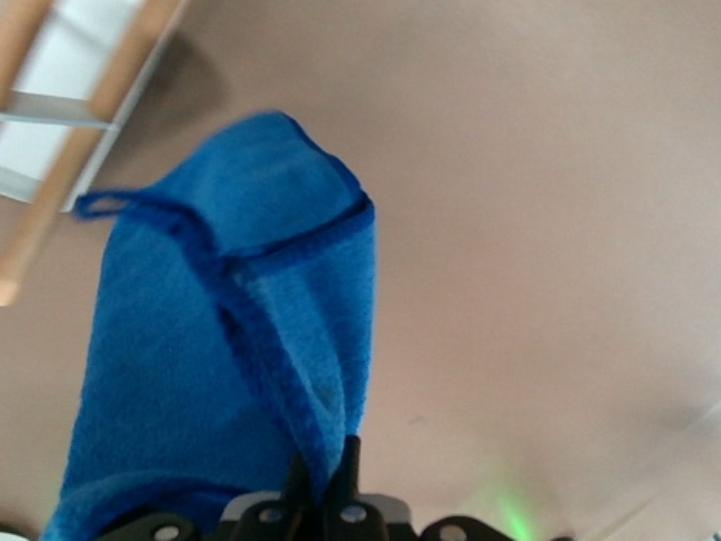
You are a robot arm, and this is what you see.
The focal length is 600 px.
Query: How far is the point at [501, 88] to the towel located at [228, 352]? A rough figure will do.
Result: 34 cm
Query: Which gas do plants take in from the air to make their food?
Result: Carbon dioxide
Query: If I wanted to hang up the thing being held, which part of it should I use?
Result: The small loop at its corner
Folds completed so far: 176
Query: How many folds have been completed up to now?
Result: 176 folds
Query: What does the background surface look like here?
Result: It is a plain, smooth, beige-brown surface.
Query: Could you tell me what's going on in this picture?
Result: A black gripper is holding a folded blue cloth with a hanging loop, with part of a wooden and metal frame at the top left.
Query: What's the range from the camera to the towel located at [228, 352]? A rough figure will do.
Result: 16 cm
